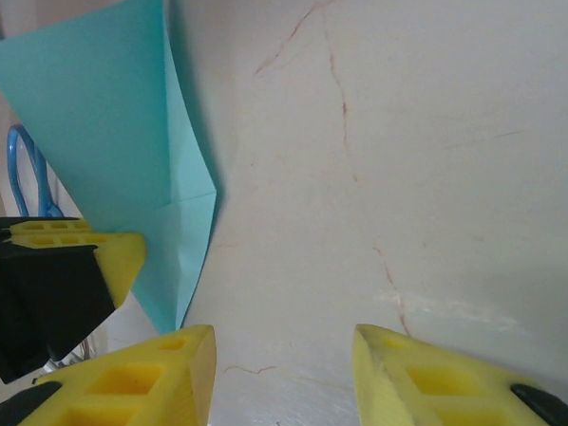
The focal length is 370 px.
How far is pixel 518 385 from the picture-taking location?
64 mm

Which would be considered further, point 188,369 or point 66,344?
point 66,344

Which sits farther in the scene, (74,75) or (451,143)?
(74,75)

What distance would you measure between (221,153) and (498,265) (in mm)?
120

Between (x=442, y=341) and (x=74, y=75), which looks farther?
(x=74, y=75)

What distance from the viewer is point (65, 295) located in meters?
0.169

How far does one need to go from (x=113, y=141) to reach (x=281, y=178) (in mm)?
95

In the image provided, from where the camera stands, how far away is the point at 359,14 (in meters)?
0.112

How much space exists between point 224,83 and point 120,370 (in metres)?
0.125

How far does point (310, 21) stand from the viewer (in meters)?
0.124

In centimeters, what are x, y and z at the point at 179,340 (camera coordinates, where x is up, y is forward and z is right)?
(-2.8, 8.2, -2.3)

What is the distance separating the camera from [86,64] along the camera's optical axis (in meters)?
0.169

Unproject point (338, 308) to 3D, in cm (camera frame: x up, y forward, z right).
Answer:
(-3.6, 14.2, 2.1)

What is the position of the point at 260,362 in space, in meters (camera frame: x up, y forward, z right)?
(-0.074, 0.184, -0.011)

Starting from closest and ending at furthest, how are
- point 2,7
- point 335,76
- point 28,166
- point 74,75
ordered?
point 335,76
point 74,75
point 2,7
point 28,166

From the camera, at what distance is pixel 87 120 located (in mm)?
178

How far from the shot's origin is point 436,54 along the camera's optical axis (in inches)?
3.92

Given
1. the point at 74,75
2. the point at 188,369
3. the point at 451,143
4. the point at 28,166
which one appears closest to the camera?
the point at 188,369

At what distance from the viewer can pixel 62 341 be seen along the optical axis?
0.173 meters

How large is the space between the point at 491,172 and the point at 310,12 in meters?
0.077

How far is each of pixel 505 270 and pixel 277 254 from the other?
3.40 inches

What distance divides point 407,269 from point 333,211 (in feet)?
0.106

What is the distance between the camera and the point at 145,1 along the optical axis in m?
0.170
